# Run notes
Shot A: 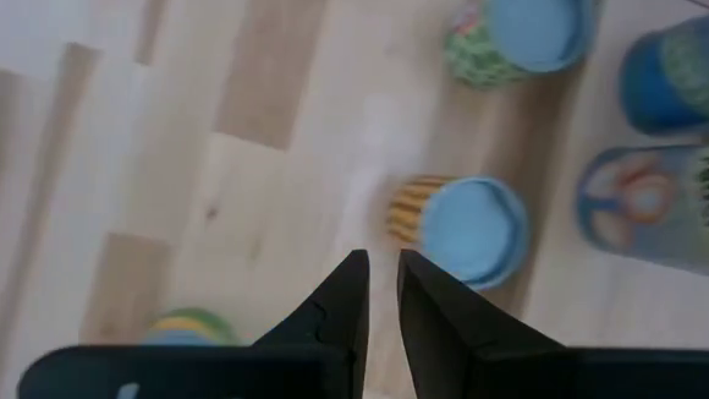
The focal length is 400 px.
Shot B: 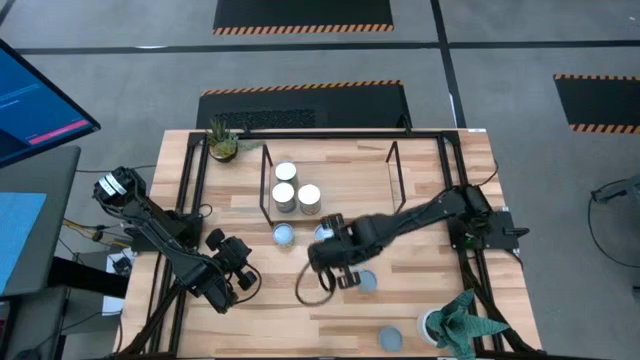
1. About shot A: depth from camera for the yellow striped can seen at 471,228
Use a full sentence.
The yellow striped can seen at 471,228 appears at a camera distance of 22.5 cm.
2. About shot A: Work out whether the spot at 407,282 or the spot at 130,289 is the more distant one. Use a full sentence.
Of the spot at 407,282 and the spot at 130,289, the camera is farther from the spot at 130,289.
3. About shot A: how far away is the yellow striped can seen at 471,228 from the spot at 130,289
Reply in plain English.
Straight-line distance, the spot at 130,289 to the yellow striped can seen at 471,228: 20.7 cm.
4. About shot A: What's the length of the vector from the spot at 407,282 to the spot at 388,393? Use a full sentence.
Going straight from the spot at 407,282 to the spot at 388,393 covers 22.1 cm.
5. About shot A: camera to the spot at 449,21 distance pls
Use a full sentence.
Relative to the camera, the spot at 449,21 sits at a depth of 28.2 cm.
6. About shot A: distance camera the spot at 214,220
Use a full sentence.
The camera sees the spot at 214,220 at a depth of 24.6 cm.
